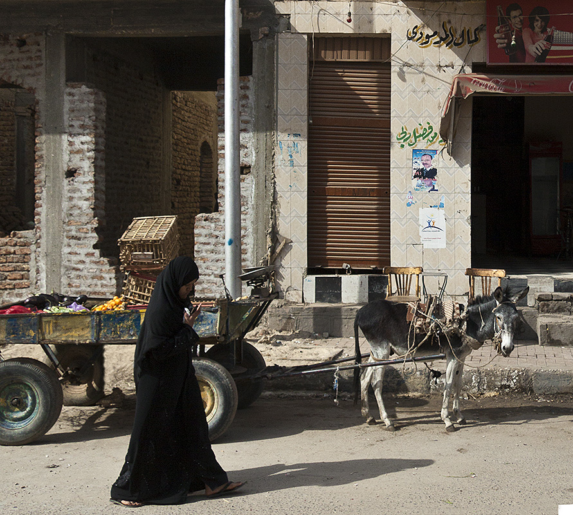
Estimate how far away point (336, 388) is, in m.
6.508
